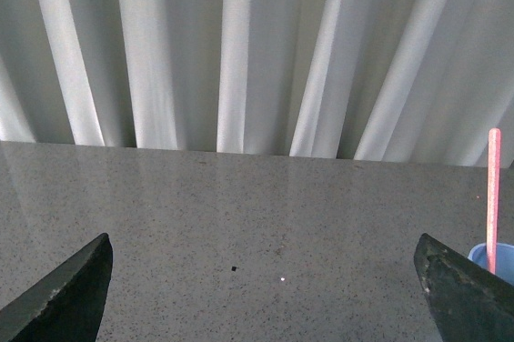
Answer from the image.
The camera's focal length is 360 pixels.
The pink chopstick near (x=490, y=238) within 9 inches of the fingers' ends? No.
